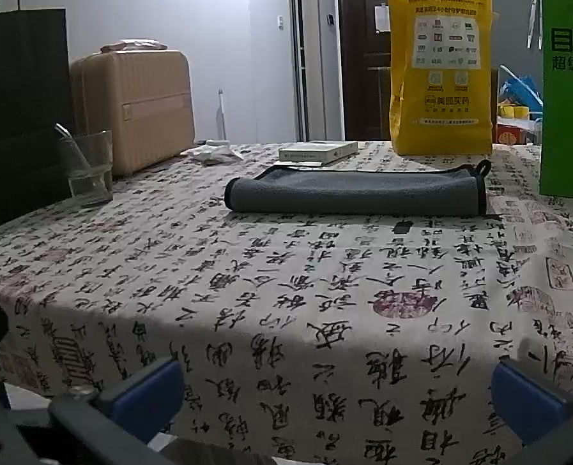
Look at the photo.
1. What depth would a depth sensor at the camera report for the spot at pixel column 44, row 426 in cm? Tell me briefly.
That's 7.3 cm.
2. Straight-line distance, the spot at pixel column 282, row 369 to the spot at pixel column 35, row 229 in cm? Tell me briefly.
It comes to 46.2 cm.
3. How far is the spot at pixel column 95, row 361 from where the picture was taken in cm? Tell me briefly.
The spot at pixel column 95, row 361 sits about 35.4 cm away.
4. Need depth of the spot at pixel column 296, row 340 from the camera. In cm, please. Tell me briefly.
Approximately 28.4 cm.
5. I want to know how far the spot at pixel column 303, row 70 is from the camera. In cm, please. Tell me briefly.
It's roughly 423.0 cm from the lens.
